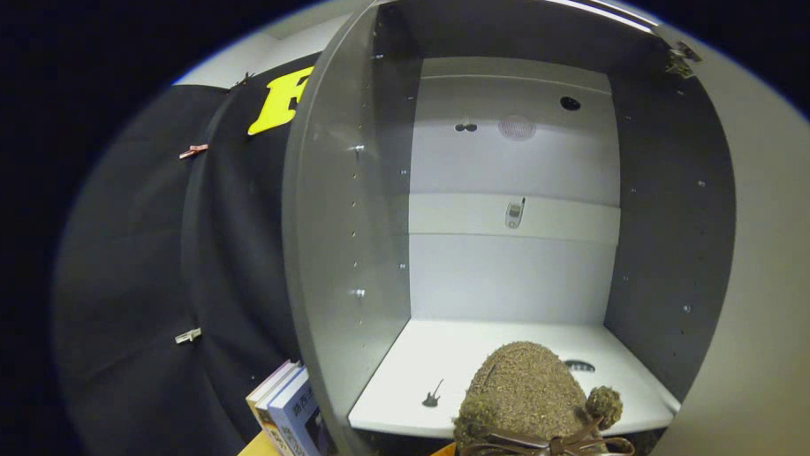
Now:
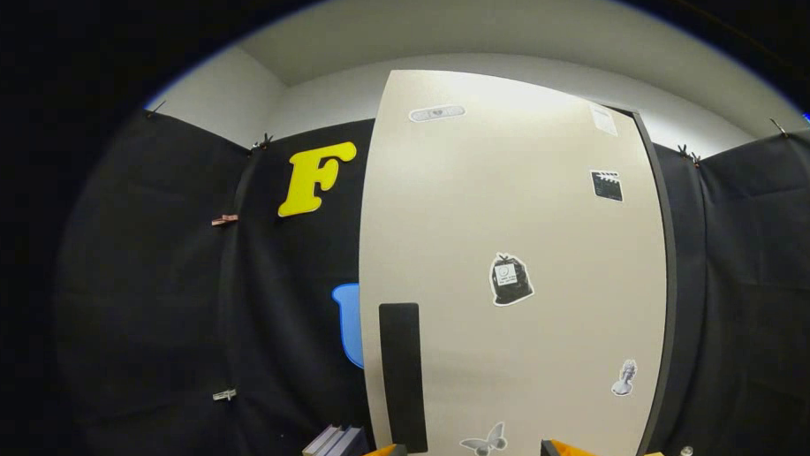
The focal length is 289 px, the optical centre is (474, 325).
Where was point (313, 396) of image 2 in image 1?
[279, 328]
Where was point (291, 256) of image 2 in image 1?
[257, 172]
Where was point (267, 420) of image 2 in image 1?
[235, 360]
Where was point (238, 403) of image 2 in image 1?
[204, 343]
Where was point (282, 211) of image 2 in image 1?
[252, 130]
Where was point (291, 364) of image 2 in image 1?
[255, 292]
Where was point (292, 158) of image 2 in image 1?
[270, 83]
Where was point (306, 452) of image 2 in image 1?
[251, 399]
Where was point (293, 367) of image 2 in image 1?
[257, 295]
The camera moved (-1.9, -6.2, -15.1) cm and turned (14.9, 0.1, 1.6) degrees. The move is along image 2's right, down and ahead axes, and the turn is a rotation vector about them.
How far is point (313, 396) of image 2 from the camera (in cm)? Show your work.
In image 1: (279, 328)
Lens distortion: too large to triangulate
Estimated depth ≈ 76.6 cm
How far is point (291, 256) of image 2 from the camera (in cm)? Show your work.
In image 1: (257, 172)
Lens distortion: too large to triangulate
Estimated depth ≈ 74.0 cm
